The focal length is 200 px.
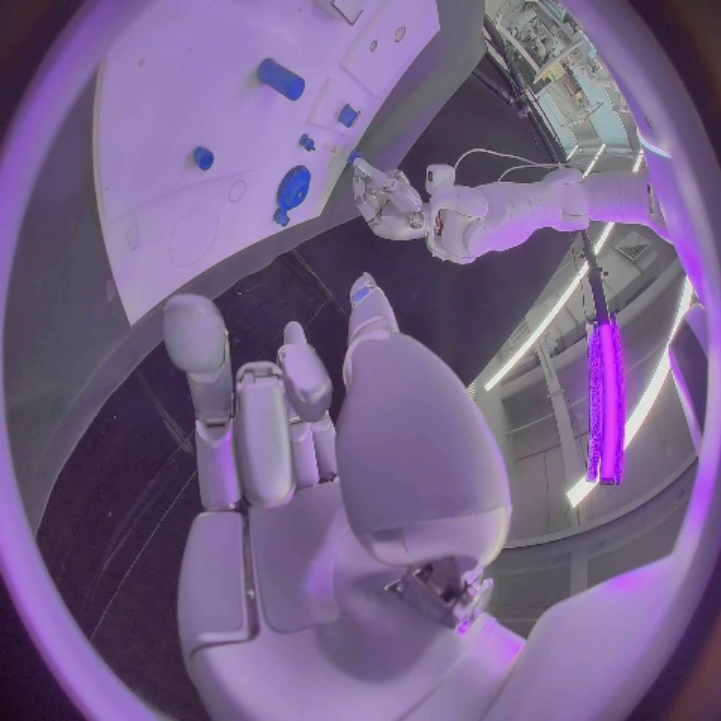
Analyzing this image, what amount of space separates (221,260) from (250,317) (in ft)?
1.766

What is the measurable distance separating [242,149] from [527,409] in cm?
347.7

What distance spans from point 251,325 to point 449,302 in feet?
3.288

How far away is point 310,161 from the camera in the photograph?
0.243 meters

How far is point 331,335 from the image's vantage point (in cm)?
92.0

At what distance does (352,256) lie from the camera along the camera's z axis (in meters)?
1.016

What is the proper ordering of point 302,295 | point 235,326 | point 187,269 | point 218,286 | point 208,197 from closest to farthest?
point 208,197 → point 187,269 → point 218,286 → point 235,326 → point 302,295

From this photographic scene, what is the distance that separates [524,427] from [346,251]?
3006 mm

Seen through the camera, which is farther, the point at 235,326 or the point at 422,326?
the point at 422,326

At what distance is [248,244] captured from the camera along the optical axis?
266 mm

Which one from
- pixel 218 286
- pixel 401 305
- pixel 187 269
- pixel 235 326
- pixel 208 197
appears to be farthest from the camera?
pixel 401 305

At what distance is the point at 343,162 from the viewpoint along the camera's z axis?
0.320 m

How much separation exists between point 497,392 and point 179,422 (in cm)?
334.1

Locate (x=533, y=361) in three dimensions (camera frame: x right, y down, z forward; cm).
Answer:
(274.2, 1.2, 237.6)

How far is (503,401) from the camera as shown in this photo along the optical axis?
2.592 metres

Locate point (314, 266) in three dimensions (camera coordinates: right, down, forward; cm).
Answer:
(-20.1, -38.1, 97.6)

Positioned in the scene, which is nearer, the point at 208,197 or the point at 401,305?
the point at 208,197

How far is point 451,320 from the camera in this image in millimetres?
1084

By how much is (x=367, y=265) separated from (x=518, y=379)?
2.883 m

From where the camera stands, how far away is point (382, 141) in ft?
1.208

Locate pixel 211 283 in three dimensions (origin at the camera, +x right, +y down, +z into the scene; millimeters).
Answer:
(-209, -90, 244)

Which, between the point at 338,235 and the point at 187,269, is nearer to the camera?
the point at 187,269

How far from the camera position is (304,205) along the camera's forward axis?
32.7cm
